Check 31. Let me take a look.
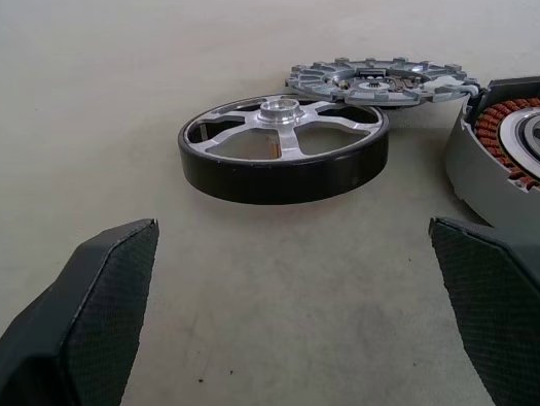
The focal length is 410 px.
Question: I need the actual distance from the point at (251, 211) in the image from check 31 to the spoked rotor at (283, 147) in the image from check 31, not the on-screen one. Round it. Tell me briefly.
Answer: Looks like 1 inch.

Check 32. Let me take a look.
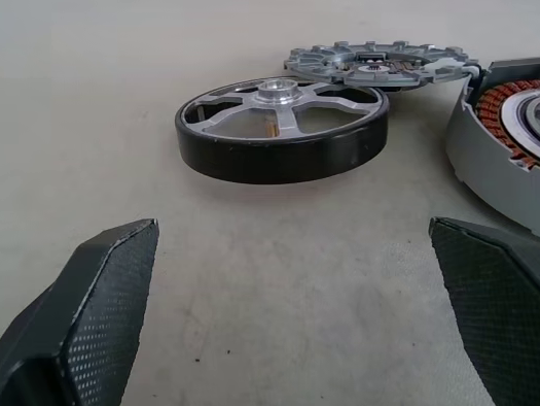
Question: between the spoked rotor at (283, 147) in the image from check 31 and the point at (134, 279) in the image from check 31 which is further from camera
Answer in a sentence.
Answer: The spoked rotor at (283, 147) in the image from check 31 sits farther back.

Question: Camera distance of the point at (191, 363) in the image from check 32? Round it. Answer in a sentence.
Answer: Its depth is about 5 inches.

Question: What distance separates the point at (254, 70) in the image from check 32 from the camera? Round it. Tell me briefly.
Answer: Somewhere near 9 inches.

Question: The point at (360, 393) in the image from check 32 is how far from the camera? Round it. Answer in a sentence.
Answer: I'd estimate 4 inches.

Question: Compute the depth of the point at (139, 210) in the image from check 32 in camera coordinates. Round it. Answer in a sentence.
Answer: That's 6 inches.

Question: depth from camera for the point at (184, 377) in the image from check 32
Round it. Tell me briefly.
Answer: Roughly 4 inches from the viewpoint.

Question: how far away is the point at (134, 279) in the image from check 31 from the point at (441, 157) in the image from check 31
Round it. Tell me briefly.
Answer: roughly 6 inches

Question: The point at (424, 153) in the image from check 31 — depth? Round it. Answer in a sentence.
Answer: That's 8 inches.

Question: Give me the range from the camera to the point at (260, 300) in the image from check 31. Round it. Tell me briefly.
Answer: Estimated at 5 inches.

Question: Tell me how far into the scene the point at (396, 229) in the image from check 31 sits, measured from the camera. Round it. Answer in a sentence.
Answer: Its depth is about 6 inches.

